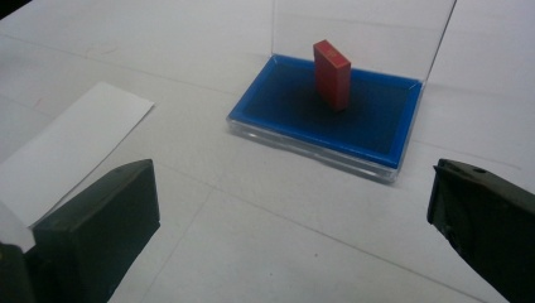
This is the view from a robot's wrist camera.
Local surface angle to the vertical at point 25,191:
89 deg
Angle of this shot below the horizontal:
54 deg
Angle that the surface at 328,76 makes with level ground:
90 deg
